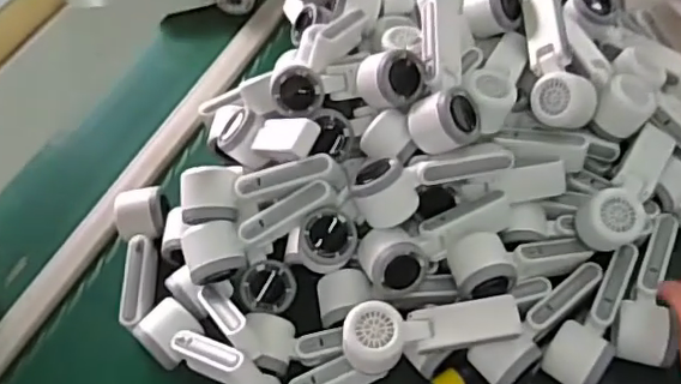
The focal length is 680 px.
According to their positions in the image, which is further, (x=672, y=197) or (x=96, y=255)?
(x=96, y=255)

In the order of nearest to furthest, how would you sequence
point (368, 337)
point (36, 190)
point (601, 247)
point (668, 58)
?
point (368, 337)
point (601, 247)
point (668, 58)
point (36, 190)

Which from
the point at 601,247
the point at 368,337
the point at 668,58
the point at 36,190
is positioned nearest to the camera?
the point at 368,337

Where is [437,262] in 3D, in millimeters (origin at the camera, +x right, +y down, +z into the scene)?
(101, 74, 715)

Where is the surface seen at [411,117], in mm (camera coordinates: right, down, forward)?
(72, -75, 683)

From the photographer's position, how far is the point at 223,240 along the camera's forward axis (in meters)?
0.722

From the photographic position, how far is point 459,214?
69.8 cm

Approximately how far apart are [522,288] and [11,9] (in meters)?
0.577

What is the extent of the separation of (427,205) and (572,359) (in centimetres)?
20.8

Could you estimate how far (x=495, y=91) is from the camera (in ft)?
2.293

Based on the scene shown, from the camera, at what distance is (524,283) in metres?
0.706

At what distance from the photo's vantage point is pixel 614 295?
689mm

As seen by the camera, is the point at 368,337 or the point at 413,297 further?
the point at 413,297

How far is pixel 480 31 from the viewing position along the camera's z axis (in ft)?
2.597

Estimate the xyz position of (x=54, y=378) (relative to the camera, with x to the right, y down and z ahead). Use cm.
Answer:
(-29.8, 19.4, 72.6)

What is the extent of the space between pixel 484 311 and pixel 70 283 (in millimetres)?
480

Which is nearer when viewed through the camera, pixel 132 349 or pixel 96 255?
pixel 132 349

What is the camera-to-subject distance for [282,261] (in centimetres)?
75.2

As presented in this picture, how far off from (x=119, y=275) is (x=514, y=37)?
52.8 cm

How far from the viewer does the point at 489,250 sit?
2.241 feet

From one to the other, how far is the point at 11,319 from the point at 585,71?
2.323 feet

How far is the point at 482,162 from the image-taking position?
68.4 cm

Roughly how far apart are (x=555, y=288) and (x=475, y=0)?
340 mm
